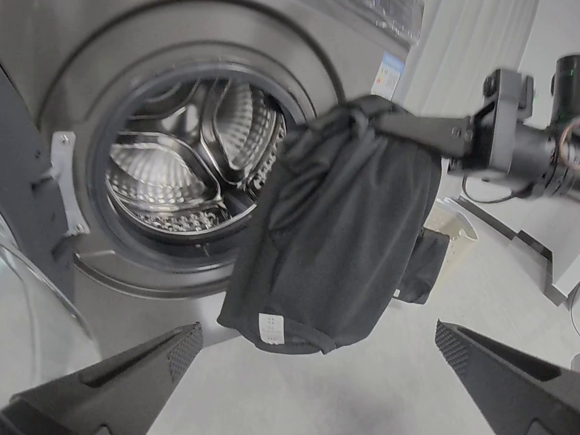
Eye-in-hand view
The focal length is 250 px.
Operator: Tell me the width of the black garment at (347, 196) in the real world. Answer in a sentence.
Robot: The true width of the black garment at (347, 196) is 5.5 in.
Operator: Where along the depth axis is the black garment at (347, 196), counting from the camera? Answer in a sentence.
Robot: The black garment at (347, 196) is at a depth of 7.1 in.
